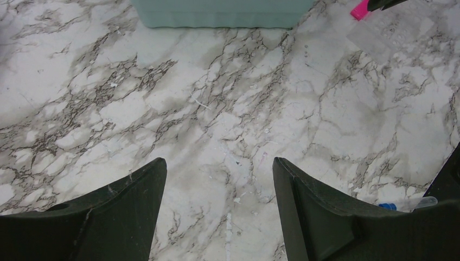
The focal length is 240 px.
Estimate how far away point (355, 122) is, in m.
0.349
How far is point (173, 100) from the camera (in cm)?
31.9
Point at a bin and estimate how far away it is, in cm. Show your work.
Location: (223, 13)
Opposite edges: (138, 14), (304, 14)
Size in the image = 304 - 138 = 166 px
True size ≈ 23.7 cm
Depth = focal length · true size / size in the image = 240 · 23.7 / 166 = 34.3 cm
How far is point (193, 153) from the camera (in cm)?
30.0
